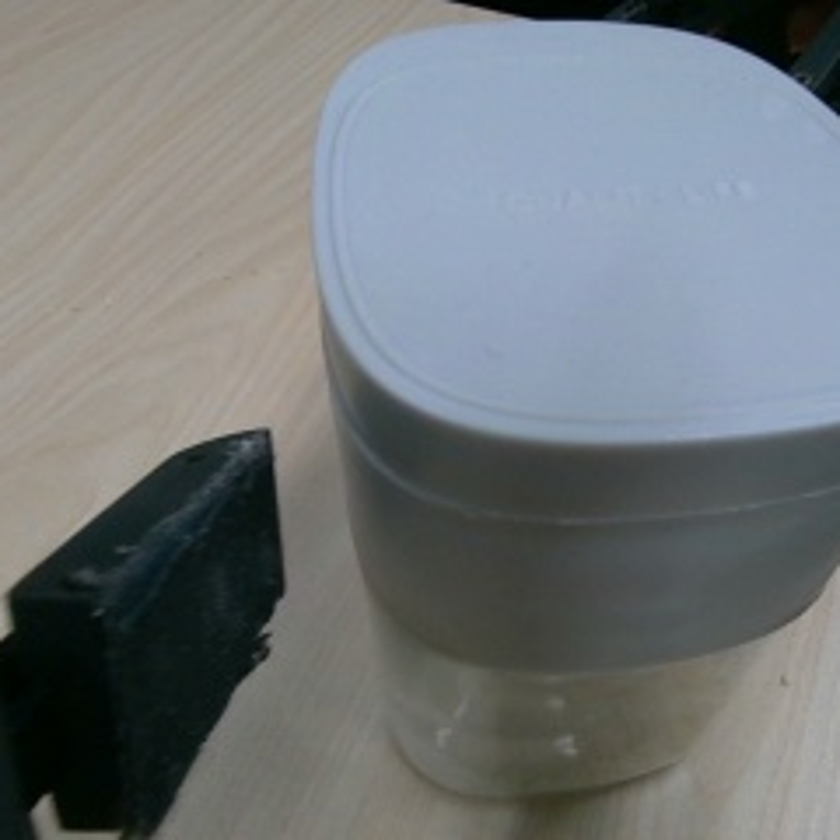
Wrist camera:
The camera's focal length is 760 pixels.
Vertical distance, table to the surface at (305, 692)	0.0 centimetres.
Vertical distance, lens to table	16.4 centimetres.
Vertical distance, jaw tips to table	7.4 centimetres.
